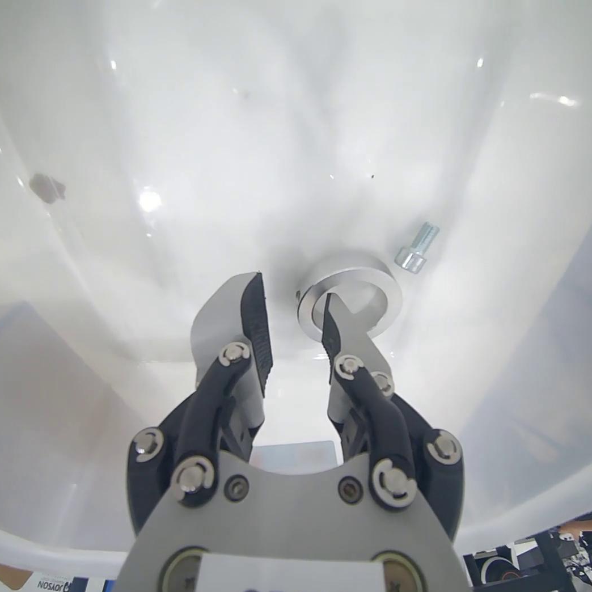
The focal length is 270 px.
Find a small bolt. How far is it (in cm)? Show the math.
Pixel: (418, 249)
Opposite edges: (404, 269), (433, 225)
Size in the image = √((433 − 404)² + (269 − 225)²) = 53 px
True size ≈ 2.3 cm
Depth = focal length × true size / size in the image = 270 × 2.3 / 53 = 11.7 cm
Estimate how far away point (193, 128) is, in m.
0.094
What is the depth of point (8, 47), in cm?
7.4
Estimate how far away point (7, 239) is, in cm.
9.7
